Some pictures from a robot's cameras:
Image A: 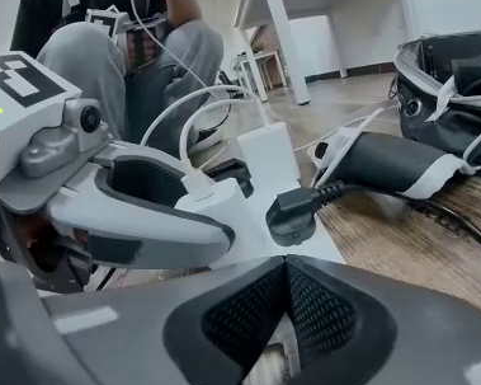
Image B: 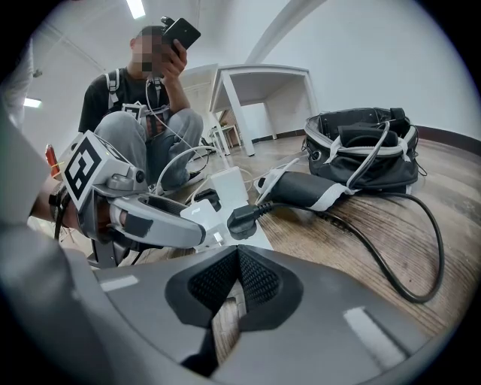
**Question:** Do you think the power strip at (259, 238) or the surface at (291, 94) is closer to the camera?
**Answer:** The power strip at (259, 238).

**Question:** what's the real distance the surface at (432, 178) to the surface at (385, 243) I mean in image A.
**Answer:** 73mm.

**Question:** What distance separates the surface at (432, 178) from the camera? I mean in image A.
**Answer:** 70mm.

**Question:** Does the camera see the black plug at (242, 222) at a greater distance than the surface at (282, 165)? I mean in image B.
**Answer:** Nope.

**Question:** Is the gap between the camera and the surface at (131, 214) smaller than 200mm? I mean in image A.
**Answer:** Yep.

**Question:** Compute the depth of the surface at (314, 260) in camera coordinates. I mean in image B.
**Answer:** 100mm.

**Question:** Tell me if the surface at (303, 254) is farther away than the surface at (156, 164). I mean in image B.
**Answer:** Nope.

